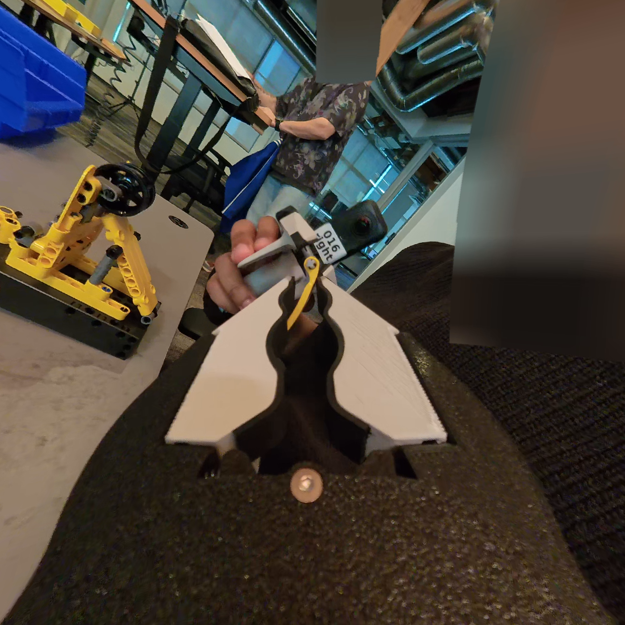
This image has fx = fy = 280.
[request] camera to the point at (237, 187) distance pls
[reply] 71.8 inches
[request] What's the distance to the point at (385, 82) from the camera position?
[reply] 131.1 inches
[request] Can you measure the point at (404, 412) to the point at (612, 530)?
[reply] 5.7 inches
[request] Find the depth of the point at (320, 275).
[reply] 6.1 inches
